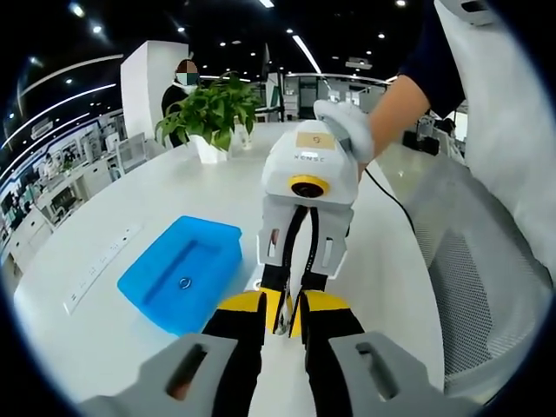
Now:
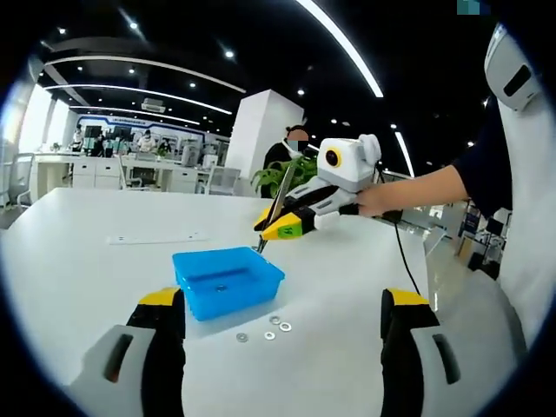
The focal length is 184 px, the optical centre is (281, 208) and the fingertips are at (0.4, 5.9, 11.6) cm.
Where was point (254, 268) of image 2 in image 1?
[204, 237]
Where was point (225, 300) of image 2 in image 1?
[198, 295]
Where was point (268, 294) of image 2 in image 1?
[235, 259]
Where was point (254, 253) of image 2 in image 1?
[193, 218]
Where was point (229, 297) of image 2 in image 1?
[201, 289]
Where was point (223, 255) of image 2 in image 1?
[165, 241]
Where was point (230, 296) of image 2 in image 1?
[201, 287]
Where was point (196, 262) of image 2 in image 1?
[144, 271]
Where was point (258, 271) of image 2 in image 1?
[210, 239]
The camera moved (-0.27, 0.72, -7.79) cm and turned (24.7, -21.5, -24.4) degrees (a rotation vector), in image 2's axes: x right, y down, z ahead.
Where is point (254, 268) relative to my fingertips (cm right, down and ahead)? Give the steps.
In image 1: (204, 237)
Lens distortion: too large to triangulate
Estimated depth: about 35.4 cm
Right of the camera: about -5.3 cm
Down from the camera: about 11.9 cm
Offset = (right, down, depth) - fingertips = (-5.3, 11.9, 35.4) - (0.4, 5.9, 11.6) = (-5.7, 6.0, 23.8) cm
Between the fingers? no
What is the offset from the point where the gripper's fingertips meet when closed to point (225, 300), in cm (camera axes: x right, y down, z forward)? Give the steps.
In image 1: (198, 295)
Lens distortion: too large to triangulate
Estimated depth: about 22.6 cm
Right of the camera: about -7.9 cm
Down from the camera: about 12.8 cm
Offset = (right, down, depth) - fingertips = (-7.9, 12.8, 22.6) - (0.4, 5.9, 11.6) = (-8.3, 6.9, 11.0) cm
Between the fingers? no
